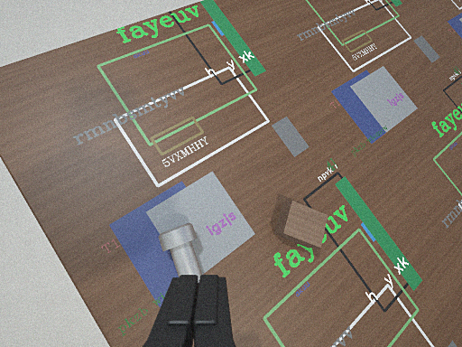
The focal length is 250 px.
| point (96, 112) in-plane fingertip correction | Left 12 cm; up 7 cm. |
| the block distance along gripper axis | 13 cm. |
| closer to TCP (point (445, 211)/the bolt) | The bolt. |
